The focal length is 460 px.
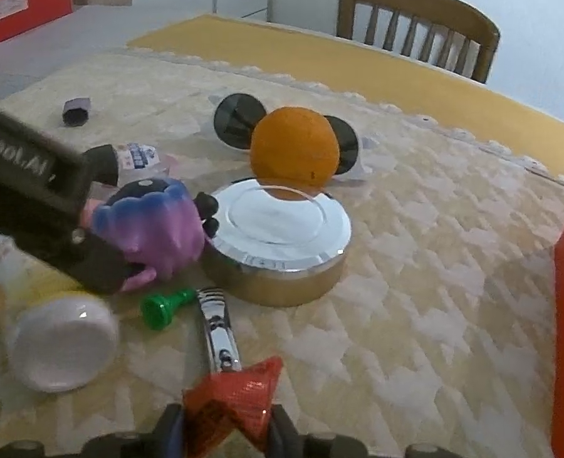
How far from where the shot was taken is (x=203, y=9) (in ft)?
3.079

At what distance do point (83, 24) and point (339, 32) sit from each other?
0.756 m

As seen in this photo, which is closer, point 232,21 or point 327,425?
point 327,425

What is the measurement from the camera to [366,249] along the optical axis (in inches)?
10.06

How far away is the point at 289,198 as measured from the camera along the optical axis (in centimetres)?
24.1

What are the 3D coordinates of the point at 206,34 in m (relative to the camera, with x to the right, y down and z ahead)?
(-0.087, -0.247, 0.548)

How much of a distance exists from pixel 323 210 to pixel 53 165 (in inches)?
5.98

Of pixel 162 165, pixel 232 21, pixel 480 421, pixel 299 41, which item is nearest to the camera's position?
pixel 480 421

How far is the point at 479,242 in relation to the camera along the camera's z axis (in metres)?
0.274

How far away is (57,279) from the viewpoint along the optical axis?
0.507 feet

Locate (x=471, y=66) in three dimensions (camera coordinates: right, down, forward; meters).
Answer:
(0.438, -0.384, 0.970)

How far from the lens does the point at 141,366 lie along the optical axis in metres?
0.182

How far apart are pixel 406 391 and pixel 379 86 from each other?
344mm

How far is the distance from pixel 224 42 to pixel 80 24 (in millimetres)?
266

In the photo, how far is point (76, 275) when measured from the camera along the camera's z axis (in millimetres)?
149

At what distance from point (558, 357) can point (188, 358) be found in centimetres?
18.7

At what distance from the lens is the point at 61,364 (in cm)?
15.1

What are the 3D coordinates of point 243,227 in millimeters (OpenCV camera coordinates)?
(-18, -1, 220)

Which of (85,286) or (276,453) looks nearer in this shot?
(276,453)

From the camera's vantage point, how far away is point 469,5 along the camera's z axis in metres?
0.916

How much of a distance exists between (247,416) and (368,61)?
475 mm

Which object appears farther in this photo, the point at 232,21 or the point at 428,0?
the point at 428,0

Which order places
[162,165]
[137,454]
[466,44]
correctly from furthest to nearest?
[466,44] → [162,165] → [137,454]
